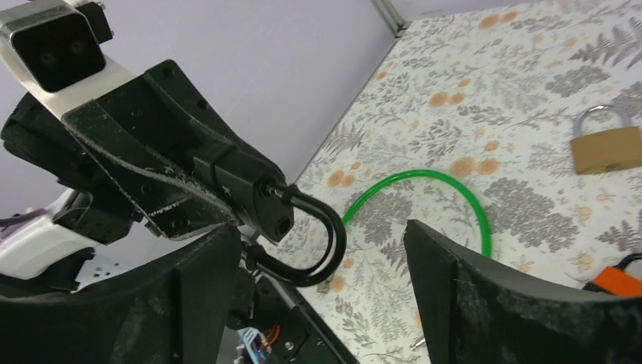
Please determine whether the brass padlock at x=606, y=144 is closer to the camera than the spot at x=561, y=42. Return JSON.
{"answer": true}
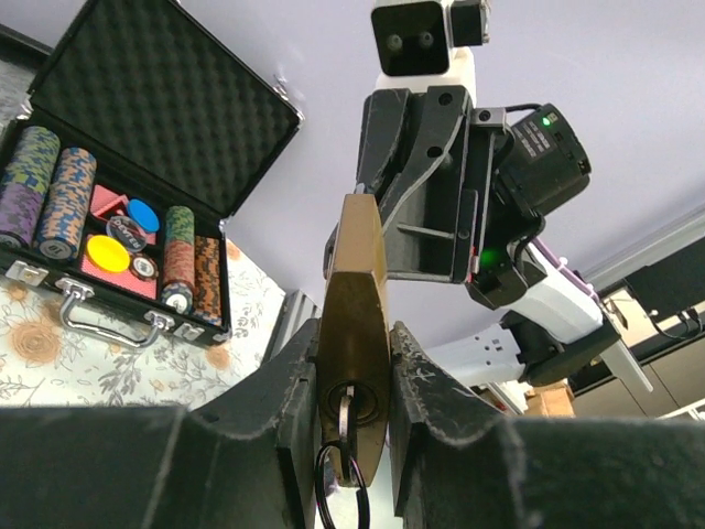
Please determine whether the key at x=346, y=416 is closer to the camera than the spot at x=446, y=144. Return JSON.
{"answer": true}
